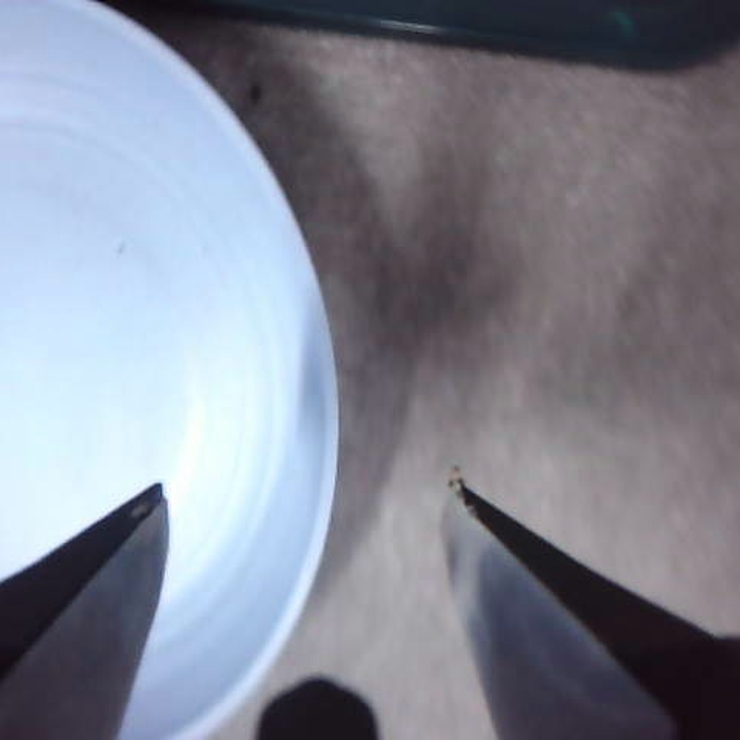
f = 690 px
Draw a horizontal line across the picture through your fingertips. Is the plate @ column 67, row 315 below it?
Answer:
no
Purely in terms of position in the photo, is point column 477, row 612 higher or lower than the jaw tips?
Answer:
lower
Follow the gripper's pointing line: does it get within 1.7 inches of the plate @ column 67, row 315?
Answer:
no
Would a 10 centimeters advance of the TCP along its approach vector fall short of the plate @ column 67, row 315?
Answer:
no
